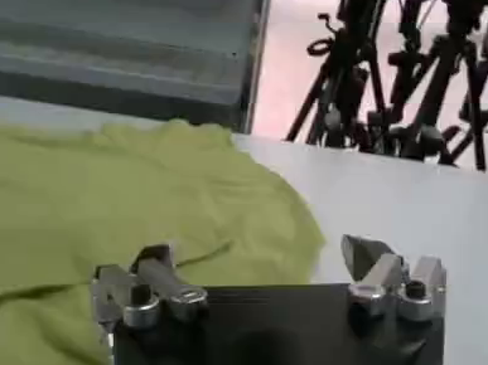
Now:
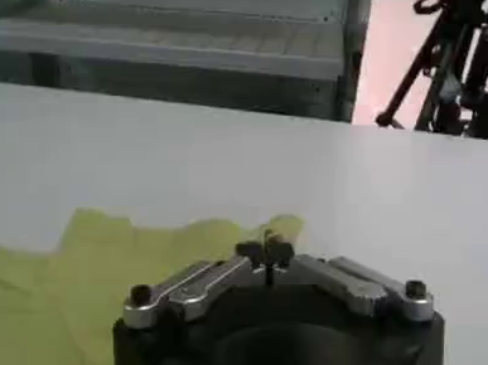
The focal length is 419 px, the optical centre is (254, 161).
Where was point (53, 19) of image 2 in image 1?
out of view
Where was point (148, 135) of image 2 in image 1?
[48, 130]
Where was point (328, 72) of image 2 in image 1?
[228, 98]
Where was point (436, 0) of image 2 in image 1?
[325, 45]
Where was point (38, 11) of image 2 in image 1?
out of view
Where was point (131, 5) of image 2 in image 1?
[52, 27]
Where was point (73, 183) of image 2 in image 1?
out of view
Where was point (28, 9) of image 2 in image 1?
out of view
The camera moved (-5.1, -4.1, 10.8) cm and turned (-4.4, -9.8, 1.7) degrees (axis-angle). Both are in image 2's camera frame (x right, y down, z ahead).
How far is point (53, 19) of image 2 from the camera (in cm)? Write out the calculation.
Same point in image 1: out of view, so can't triangulate
Depth by eye ≈ 107.3 cm
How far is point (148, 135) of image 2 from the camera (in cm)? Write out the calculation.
Same point in image 1: (48, 130)
Lens distortion: small
With the camera's turn undone = (48, 130) rotated by (4.4, 9.8, -1.7) degrees = (128, 105)
Shift in y = 105 - 135 = -30 px
Pixels from centre = 105 - 161 = -56 px
Depth = (focal length × move down - pixels from centre × move ahead) / shift = (419 × (-4.1) - (-56) × 10.8) / (-30) = (-1717.9 - (-604.8)) / (-30) = -1113.1 / (-30) = 37.1 cm
